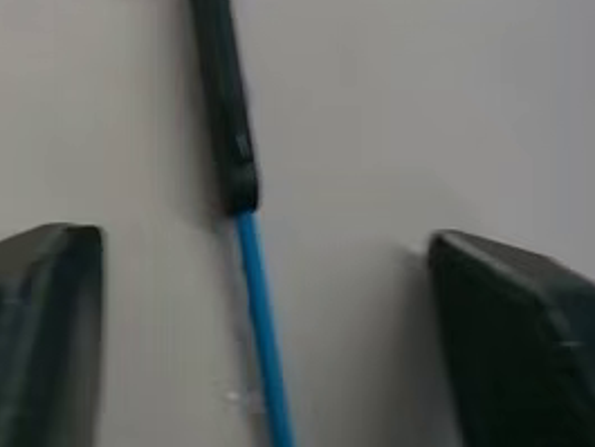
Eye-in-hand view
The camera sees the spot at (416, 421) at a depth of 99 mm.
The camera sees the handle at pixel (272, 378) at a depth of 97 mm.
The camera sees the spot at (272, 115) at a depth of 110 mm.
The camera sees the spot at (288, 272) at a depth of 103 mm.
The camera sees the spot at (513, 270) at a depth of 81 mm.
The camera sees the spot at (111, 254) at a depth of 101 mm.
